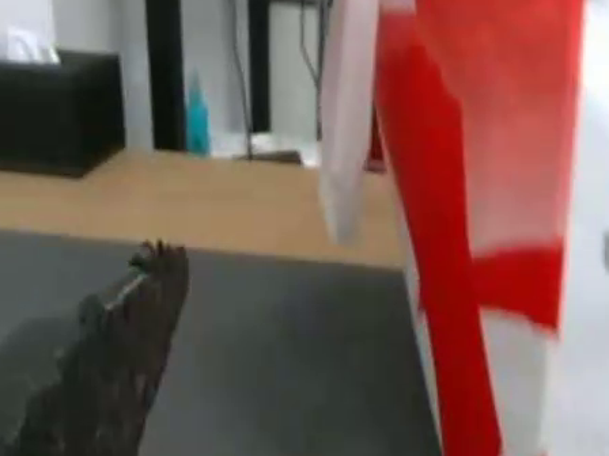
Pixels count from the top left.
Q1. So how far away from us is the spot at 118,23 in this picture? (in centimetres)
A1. About 110.6 centimetres.

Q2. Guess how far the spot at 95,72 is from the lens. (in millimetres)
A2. Maybe 870 millimetres.

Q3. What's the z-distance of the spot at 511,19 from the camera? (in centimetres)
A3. I'd say 25.3 centimetres.

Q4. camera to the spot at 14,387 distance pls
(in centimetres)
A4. About 9.2 centimetres from the camera.

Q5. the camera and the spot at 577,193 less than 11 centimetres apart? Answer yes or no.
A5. no

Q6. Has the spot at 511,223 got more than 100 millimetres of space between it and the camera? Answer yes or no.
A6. yes

